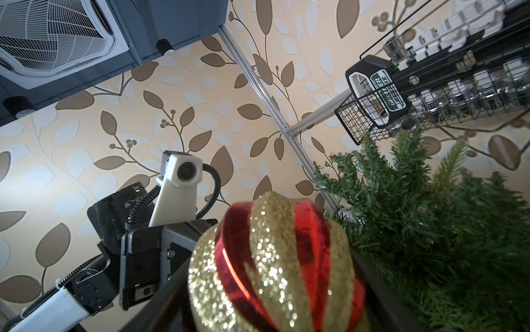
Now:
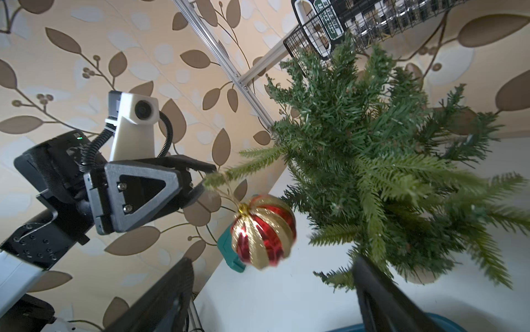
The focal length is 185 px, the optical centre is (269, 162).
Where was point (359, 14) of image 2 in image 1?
[426, 91]
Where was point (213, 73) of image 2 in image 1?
[263, 124]
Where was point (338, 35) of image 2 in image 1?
[398, 108]
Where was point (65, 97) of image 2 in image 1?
[144, 142]
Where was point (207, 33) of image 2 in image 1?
[263, 90]
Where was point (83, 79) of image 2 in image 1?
[160, 128]
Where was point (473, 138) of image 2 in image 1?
out of view
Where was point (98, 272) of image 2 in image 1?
hidden
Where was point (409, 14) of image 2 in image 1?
[500, 97]
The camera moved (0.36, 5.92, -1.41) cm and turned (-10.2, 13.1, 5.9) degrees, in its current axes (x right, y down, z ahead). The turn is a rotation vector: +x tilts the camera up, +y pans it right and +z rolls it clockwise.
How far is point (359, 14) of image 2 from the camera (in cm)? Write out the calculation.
Match in image 1: (426, 91)
Lens distortion: small, but non-square pixels can throw off triangulation
Depth by eye: about 30.1 cm
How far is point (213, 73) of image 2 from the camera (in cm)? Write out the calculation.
Match in image 1: (263, 124)
Lens distortion: small, but non-square pixels can throw off triangulation
Depth by eye: about 81.1 cm
